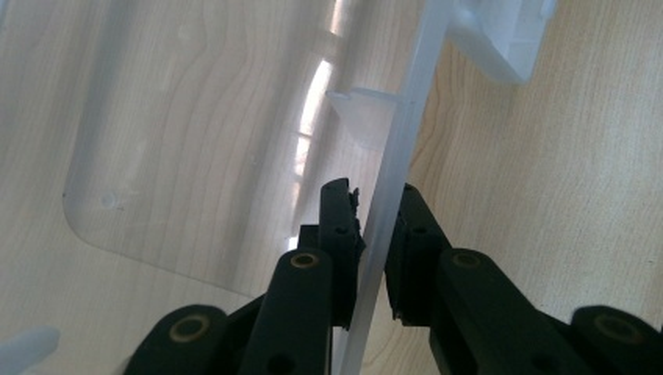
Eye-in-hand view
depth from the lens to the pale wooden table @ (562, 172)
15.9cm

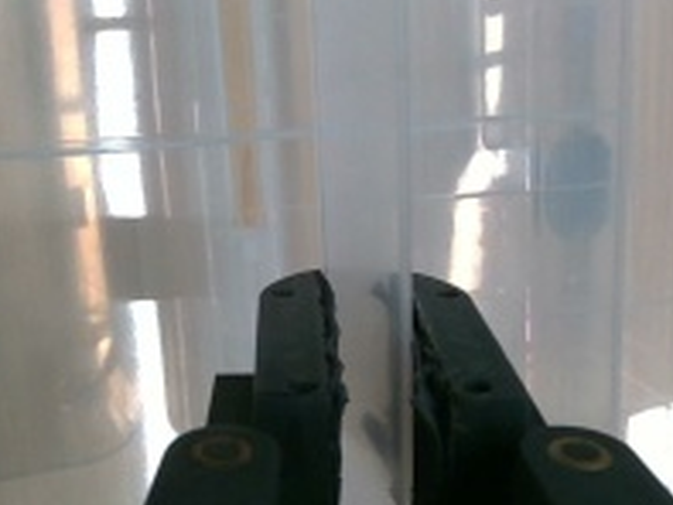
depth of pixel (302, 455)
8.0cm

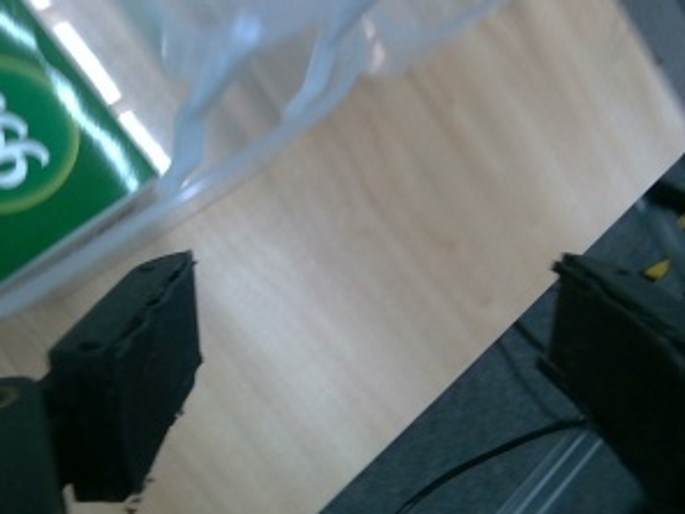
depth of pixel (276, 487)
26.3cm

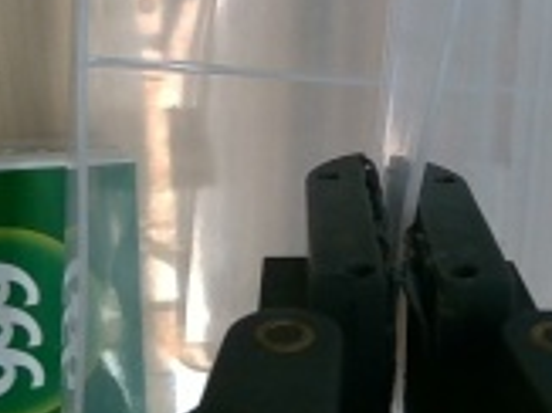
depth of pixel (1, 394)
20.0cm

